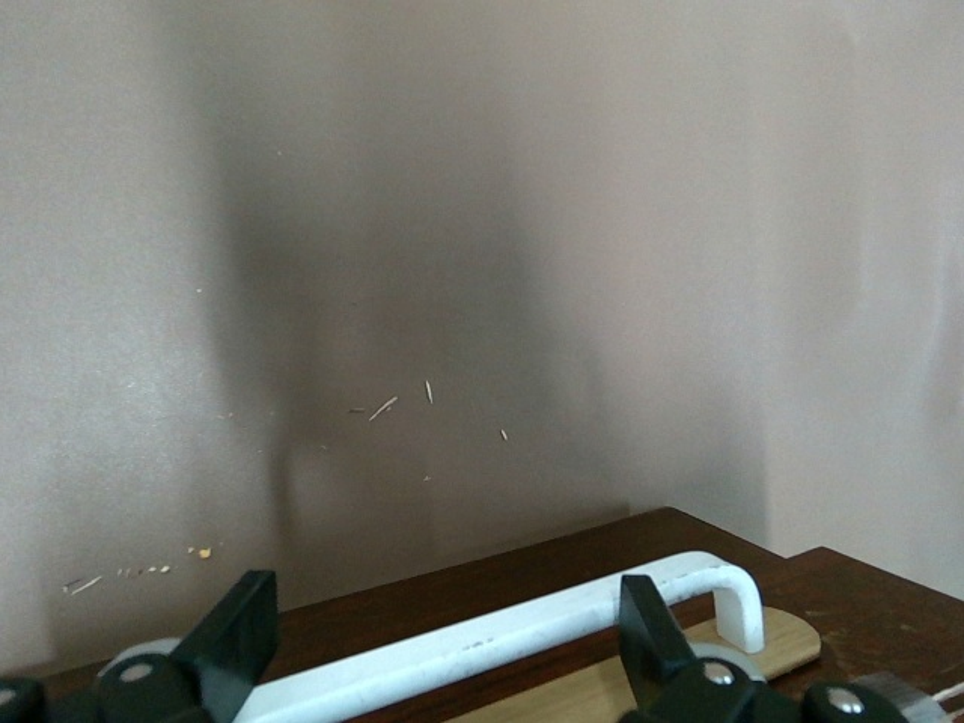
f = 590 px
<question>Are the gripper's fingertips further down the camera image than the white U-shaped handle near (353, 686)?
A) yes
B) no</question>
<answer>B</answer>
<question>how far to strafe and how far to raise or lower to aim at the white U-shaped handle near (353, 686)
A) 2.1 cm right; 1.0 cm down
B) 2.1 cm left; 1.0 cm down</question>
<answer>B</answer>
